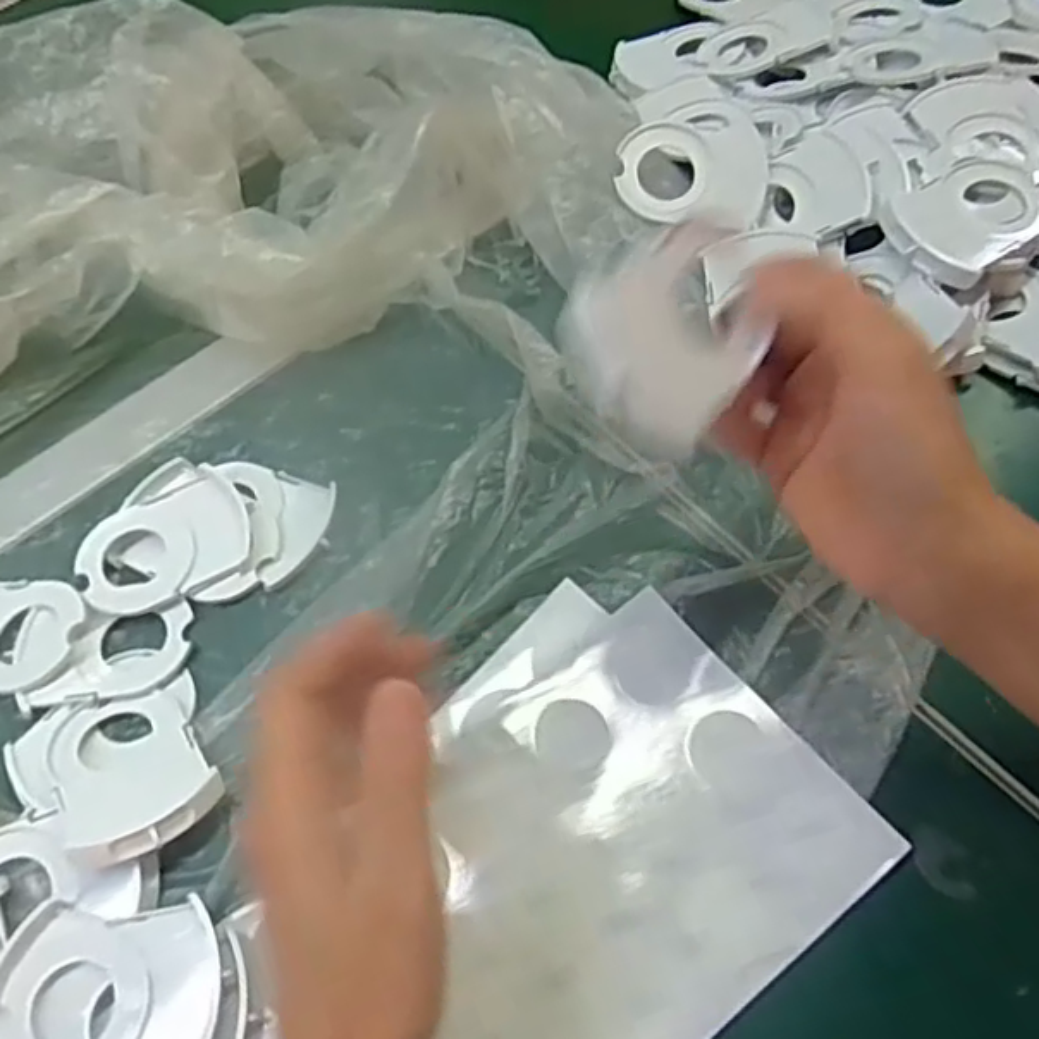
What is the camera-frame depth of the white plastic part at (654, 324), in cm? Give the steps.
Edge pixels: (561, 344), (732, 233)
Actual size across the line of sight ≈ 6.5 cm
Size in the image = √((732 - 561)² + (344 - 233)²) = 204 px
Focal length ≈ 960 px
Distance = focal length · actual size / size in the image = 960 · 6.5 / 204 = 30.6 cm
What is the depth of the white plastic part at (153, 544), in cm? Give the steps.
Edge pixels: (83, 594), (246, 506)
Actual size across the line of sight ≈ 8.6 cm
Size in the image = √((246 - 83)² + (594 - 506)²) = 185 px
Distance = focal length · actual size / size in the image = 960 · 8.6 / 185 = 44.6 cm
